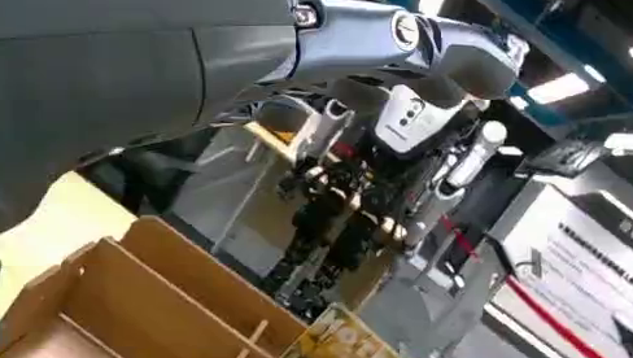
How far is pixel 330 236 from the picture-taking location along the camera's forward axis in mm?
2553

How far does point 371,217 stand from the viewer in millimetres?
2467

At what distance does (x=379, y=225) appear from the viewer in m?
2.478

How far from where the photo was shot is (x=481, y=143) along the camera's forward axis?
2.378 m
